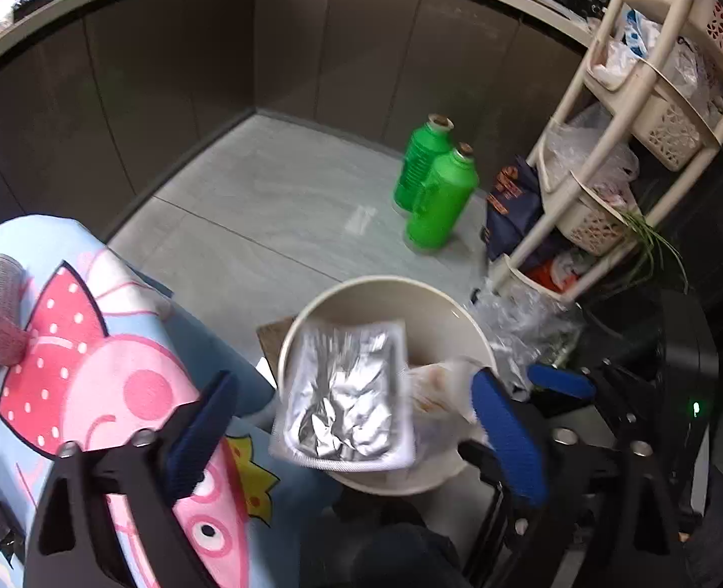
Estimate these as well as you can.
- If you stretched a string from the spot at pixel (283, 115) straight to the spot at pixel (314, 188), how long would it be? Tell me briefly.
- Best guess: 490 millimeters.
- From where the camera is, is the spot at pixel (283, 115) the more distant one compared to the spot at pixel (314, 188)?
- yes
- the spot at pixel (457, 462) vs the spot at pixel (279, 106), which is further away
Tell me briefly.
- I think the spot at pixel (279, 106).
- Is the spot at pixel (488, 107) or is the spot at pixel (112, 443) the farther one from the camera? Tell me briefly.
- The spot at pixel (488, 107) is deeper.
- Could you estimate how far the spot at pixel (541, 116) is from the camera? Tell me briefly.
- Looks like 760 millimeters.
